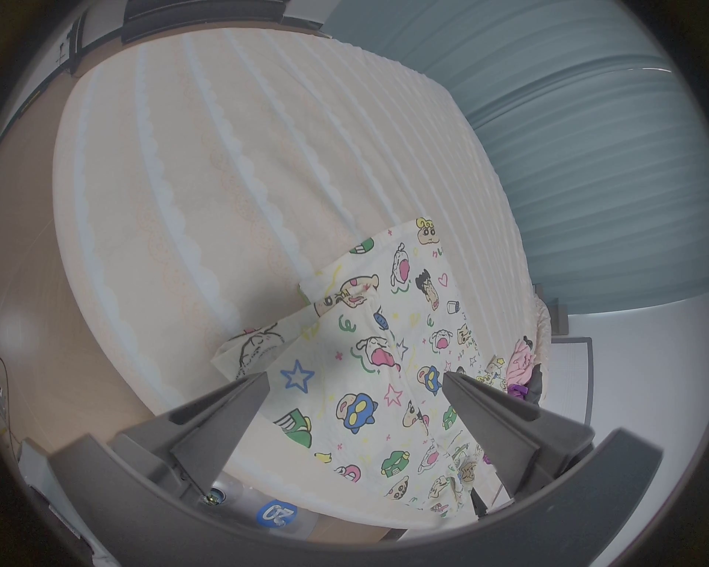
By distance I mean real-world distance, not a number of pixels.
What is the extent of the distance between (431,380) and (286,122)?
0.397 meters

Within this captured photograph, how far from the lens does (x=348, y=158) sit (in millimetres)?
226

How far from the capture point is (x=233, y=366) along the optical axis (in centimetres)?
11.0

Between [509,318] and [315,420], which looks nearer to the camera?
[315,420]

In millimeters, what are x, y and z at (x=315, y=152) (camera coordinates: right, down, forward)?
(-45, -154, 198)

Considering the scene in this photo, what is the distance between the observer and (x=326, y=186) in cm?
20.1

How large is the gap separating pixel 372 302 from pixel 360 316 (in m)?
0.022

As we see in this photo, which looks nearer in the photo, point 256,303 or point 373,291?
point 256,303

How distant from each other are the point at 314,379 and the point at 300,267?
0.320 ft

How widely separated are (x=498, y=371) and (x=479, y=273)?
0.814 feet

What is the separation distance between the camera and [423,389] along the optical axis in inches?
9.59

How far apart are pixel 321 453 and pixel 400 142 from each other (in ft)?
1.546

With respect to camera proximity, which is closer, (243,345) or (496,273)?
(243,345)

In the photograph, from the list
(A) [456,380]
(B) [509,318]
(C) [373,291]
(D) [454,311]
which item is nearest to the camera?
(A) [456,380]

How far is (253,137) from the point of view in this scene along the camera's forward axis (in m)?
0.157

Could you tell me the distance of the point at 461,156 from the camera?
0.511 m

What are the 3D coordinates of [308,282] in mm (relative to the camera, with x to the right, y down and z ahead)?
(-41, -1, 172)

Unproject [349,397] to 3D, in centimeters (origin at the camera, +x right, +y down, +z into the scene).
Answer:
(-0.4, 10.5, 16.2)

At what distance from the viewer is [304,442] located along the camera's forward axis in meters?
0.127

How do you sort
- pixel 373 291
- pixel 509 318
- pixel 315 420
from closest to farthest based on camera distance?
pixel 315 420 < pixel 373 291 < pixel 509 318

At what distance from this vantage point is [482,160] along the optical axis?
2.279 ft

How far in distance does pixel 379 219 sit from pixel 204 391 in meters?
0.255

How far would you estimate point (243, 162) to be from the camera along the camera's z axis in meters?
0.150
